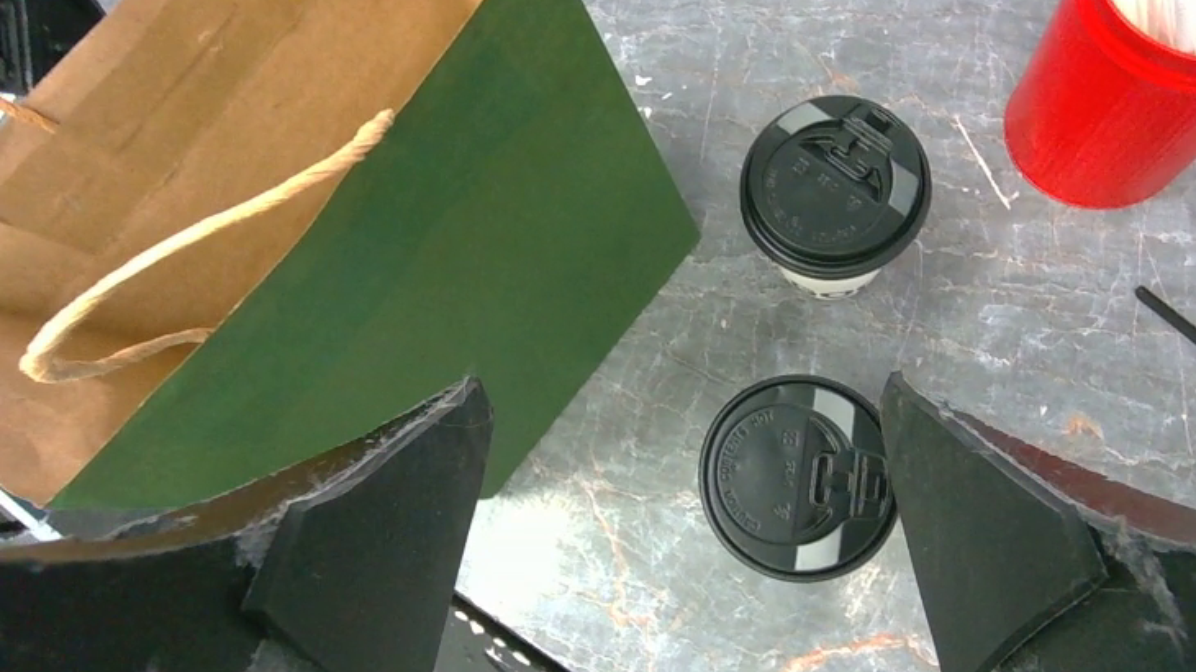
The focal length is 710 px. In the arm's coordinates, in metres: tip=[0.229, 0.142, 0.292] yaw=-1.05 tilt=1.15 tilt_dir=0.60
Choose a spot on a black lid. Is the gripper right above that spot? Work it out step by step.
Black lid: pixel (793, 459)
Where the gripper would land: (756, 450)
Gap right in the image ~ 0.016 m
Gap up in the image ~ -0.004 m
Image right, in the arm's axes = (cos(yaw), sin(yaw)) = (cos(-1.05), sin(-1.05)) = (0.498, -0.867)
Image up, in the arm's axes = (-sin(yaw), cos(yaw)) = (0.867, 0.498)
Move = gap right * image right + gap up * image up = 0.016 * (0.498, -0.867) + (-0.004) * (0.867, 0.498) = (0.004, -0.016) m
Target = tip + move = (0.229, 0.142) + (0.004, -0.016) = (0.233, 0.126) m
Length of the move = sqrt(0.004**2 + (-0.016)**2) = 0.016 m
Lined up (within 0.02 m)? 0.016 < 0.02, so yes
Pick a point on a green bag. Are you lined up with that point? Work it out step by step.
Green bag: pixel (479, 259)
Where the gripper would land: (756, 450)
Gap right in the image ~ -0.100 m
Gap up in the image ~ 0.069 m
Image right, in the arm's axes = (cos(yaw), sin(yaw)) = (cos(-1.05), sin(-1.05)) = (0.498, -0.867)
Image up, in the arm's axes = (-sin(yaw), cos(yaw)) = (0.867, 0.498)
Move = gap right * image right + gap up * image up = -0.100 * (0.498, -0.867) + 0.069 * (0.867, 0.498) = (0.010, 0.121) m
Target = tip + move = (0.229, 0.142) + (0.010, 0.121) = (0.239, 0.263) m
Length of the move = sqrt(0.010**2 + 0.121**2) = 0.121 m
Lined up (within 0.02 m)? 0.121 >= 0.02, so no
